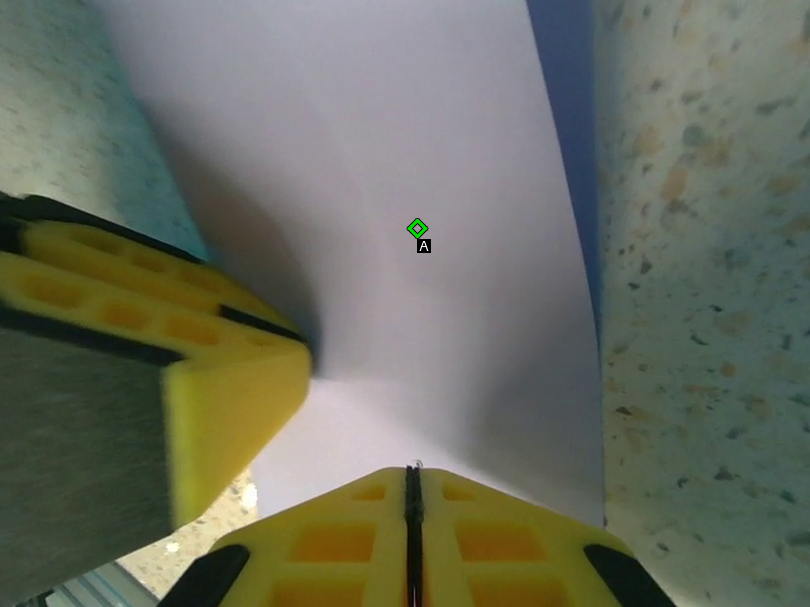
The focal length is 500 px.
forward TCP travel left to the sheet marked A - 2.4 cm
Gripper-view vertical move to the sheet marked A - up
